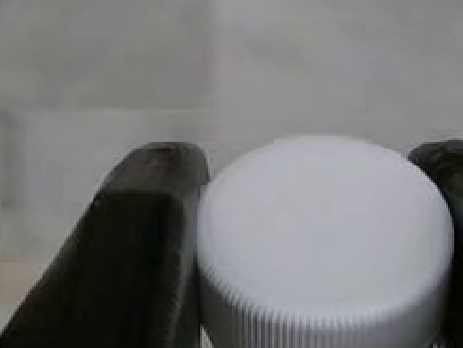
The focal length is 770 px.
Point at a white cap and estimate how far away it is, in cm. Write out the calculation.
Position in the image: (322, 243)
Endpoints: (203, 275), (448, 275)
Size in pixels = 448 − 203 = 245 px
True size ≈ 2.4 cm
Distance = focal length × true size / size in pixels = 770 × 2.4 / 245 = 7.5 cm
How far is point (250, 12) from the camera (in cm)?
69.1
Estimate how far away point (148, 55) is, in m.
0.71
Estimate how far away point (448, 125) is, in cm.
66.0
